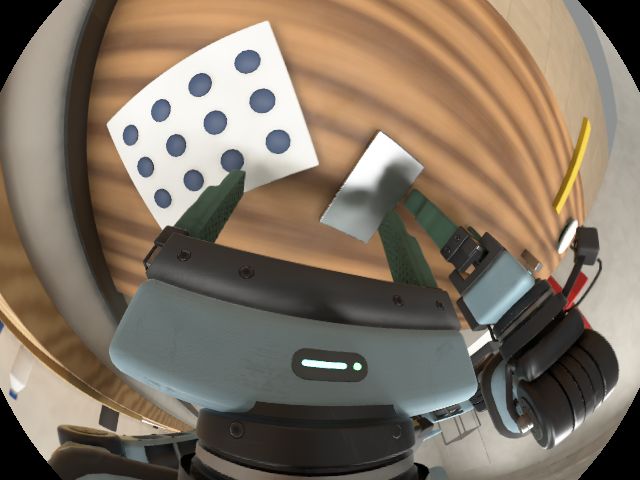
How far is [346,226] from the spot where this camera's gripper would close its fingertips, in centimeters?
6.2

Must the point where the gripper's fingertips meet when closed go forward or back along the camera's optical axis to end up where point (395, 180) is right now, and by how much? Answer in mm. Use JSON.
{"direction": "forward", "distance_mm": 31}

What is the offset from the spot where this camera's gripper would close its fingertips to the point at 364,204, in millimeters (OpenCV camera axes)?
(44, -5, 42)

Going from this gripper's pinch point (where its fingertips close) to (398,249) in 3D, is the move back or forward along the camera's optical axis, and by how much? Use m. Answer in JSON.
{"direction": "back", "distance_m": 0.024}

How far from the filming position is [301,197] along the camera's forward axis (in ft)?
0.618

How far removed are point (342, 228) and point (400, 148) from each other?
0.093 metres

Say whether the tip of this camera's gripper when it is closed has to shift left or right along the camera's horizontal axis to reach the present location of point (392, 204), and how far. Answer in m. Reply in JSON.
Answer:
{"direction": "right", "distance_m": 0.073}

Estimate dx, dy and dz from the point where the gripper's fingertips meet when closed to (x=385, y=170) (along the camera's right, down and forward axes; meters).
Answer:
(0.060, -0.033, 0.024)

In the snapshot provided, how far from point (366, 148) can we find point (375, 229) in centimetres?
8.2

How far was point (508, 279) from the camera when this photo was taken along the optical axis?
0.308 ft

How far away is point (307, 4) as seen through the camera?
0.090 m

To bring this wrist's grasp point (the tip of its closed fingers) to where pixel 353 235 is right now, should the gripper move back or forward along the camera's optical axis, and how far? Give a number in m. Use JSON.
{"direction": "forward", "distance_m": 0.060}

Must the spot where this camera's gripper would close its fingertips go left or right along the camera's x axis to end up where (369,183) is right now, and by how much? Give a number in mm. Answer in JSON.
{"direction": "right", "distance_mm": 46}

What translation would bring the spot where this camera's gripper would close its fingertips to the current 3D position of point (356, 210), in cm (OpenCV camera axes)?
(3.7, 0.1, 4.4)

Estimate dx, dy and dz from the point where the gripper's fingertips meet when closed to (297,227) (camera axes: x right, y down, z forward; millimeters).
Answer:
(-19, 16, 56)

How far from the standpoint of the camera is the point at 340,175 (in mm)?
181

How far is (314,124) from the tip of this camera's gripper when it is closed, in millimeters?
64

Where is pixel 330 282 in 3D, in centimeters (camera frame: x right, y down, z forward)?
(0.3, 1.3, 6.6)

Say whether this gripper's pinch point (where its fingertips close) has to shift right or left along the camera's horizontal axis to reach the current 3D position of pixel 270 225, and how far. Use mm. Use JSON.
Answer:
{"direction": "left", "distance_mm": 45}

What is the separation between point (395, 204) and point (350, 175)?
5.6cm
